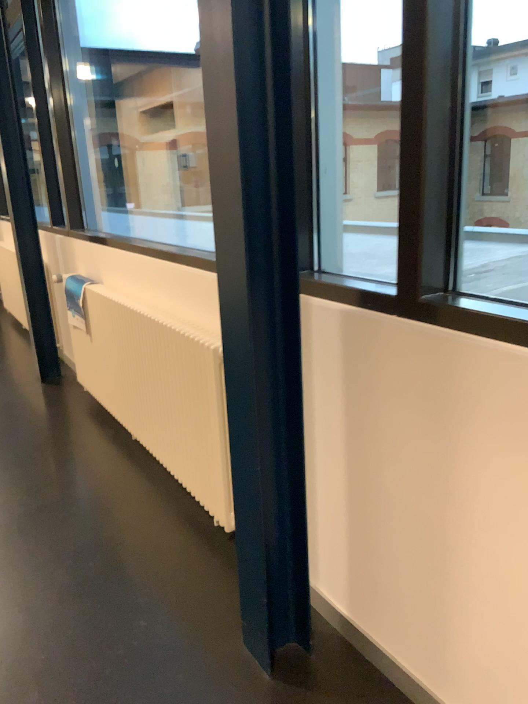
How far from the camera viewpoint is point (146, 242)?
2920 mm

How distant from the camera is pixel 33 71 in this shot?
3.82m

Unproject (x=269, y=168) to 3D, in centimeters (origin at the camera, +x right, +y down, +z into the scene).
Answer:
(2, -42, 141)

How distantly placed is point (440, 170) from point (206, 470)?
4.95 feet

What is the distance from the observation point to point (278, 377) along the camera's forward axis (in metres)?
1.57

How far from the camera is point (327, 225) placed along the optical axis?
70.6 inches

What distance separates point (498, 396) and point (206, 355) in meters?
1.17

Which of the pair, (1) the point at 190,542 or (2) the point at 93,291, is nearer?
(1) the point at 190,542

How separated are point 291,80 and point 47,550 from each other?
1940mm

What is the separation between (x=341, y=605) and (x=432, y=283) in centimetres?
109

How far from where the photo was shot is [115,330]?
3.12 m

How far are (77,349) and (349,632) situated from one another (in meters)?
2.81

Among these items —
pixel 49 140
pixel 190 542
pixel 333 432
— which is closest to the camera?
pixel 333 432

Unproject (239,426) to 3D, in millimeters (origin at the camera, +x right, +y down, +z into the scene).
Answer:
(-64, 222, 1590)

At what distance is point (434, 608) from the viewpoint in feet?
4.87

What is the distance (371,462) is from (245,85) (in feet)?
3.28

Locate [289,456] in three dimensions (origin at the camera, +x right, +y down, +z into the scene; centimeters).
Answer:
(7, 32, 165)

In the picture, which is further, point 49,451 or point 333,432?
point 49,451

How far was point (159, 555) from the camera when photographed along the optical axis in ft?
7.39

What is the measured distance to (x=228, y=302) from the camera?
1.44 meters

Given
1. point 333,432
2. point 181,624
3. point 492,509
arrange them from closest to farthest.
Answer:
point 492,509, point 333,432, point 181,624

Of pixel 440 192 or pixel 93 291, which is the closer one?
pixel 440 192

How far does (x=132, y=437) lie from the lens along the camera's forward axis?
3273 mm
